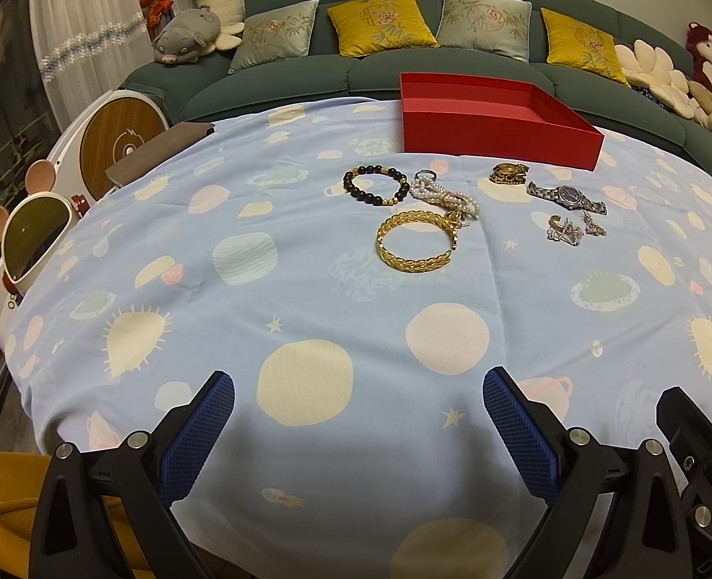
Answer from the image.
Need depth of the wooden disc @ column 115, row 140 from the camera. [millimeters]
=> 746 millimeters.
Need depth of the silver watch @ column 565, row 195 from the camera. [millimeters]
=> 226 millimeters.
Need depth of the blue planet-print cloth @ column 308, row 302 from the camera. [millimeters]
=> 189 millimeters.
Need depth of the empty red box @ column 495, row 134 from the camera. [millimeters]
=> 267 millimeters.
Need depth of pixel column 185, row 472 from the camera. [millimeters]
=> 67 millimeters.
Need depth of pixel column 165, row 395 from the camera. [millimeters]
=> 153 millimeters.
